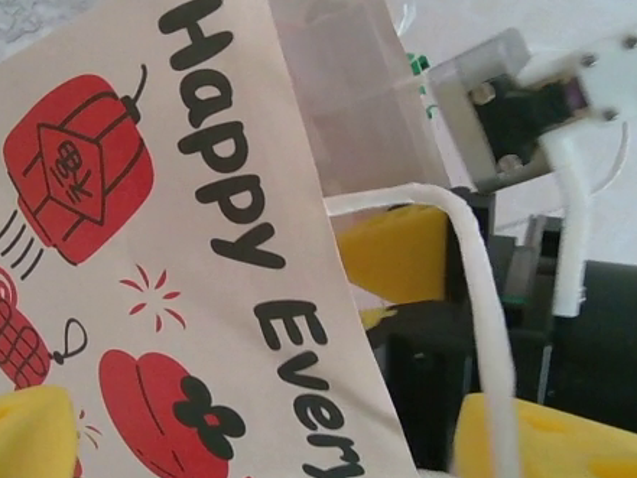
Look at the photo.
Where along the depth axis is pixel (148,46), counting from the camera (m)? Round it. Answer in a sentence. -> I'd estimate 0.13 m.
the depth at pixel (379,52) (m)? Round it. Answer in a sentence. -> It's about 0.23 m away.
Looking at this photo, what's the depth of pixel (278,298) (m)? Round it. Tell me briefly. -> About 0.14 m from the camera.
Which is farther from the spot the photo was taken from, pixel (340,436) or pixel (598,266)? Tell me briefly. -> Farther: pixel (598,266)
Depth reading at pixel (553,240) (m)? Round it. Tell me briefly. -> Around 0.20 m.
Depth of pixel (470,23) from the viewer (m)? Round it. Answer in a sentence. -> It's about 0.58 m away.
